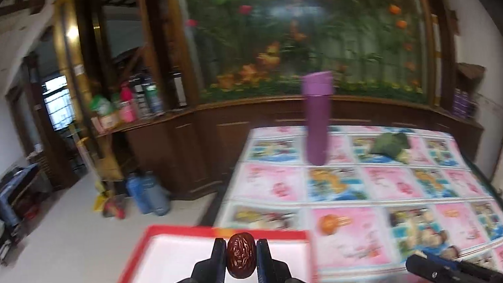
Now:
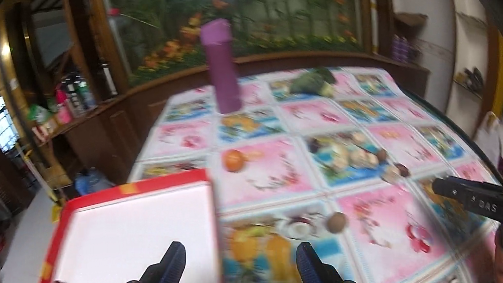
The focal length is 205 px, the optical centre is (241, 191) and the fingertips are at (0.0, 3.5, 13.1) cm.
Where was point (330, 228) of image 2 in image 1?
out of view
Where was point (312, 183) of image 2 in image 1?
[389, 257]
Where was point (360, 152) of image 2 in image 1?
[428, 233]
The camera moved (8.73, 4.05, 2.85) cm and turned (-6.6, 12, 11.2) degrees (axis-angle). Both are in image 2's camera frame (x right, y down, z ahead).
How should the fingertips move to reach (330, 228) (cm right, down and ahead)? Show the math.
In image 1: out of view, so can't triangulate
Estimated depth ≈ 20.0 cm
Right of the camera ≈ 9.5 cm
Down from the camera ≈ 3.9 cm
From the fingertips = (right, down, depth) - fingertips = (9.5, 3.9, 20.0) - (0.0, 3.5, 13.1) = (9.5, 0.4, 6.9) cm
Between the fingers? no
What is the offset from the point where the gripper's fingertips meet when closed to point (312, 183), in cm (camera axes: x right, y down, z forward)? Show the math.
In image 1: (389, 257)
Lens distortion: too large to triangulate
Estimated depth ≈ 26.1 cm
Right of the camera ≈ 9.5 cm
Down from the camera ≈ -1.1 cm
From the fingertips = (right, down, depth) - fingertips = (9.5, -1.1, 26.1) - (0.0, 3.5, 13.1) = (9.5, -4.6, 13.0) cm
Between the fingers? no
